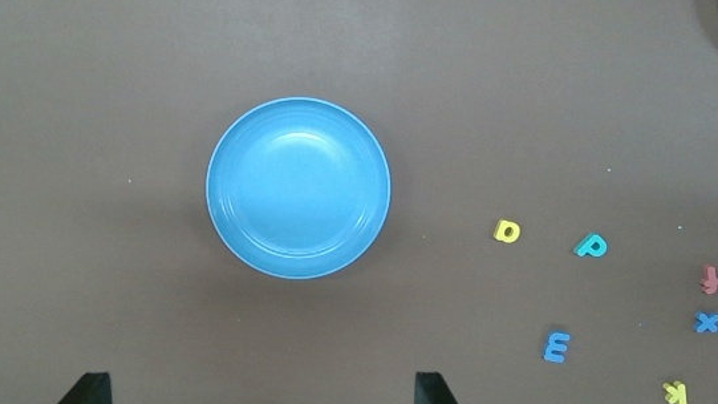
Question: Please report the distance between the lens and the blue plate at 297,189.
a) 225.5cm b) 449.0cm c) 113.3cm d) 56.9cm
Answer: d)

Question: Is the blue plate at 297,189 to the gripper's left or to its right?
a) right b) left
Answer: a)

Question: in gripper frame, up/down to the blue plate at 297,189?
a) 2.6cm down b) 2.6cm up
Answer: b)

